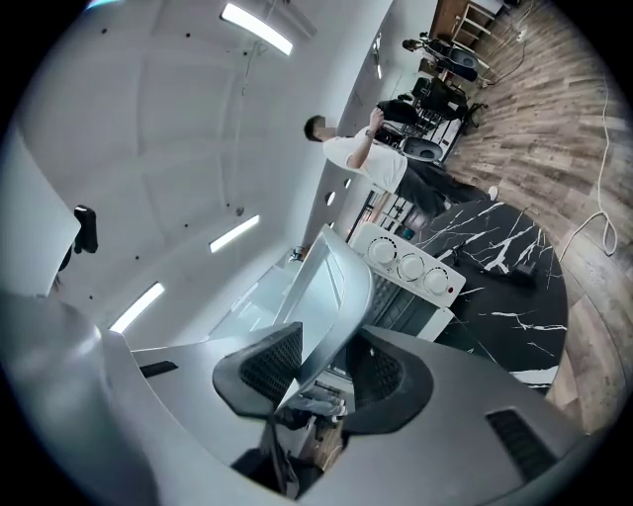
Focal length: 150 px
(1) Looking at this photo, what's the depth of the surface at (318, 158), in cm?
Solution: 280.3 centimeters
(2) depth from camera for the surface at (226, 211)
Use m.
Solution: 3.085 meters
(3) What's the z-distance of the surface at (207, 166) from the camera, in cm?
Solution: 209.9 centimeters
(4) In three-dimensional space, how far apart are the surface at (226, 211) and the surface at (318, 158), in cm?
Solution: 242.7 centimeters
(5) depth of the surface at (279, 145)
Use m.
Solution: 2.867 meters
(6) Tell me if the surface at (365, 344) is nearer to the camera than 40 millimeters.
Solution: Nope
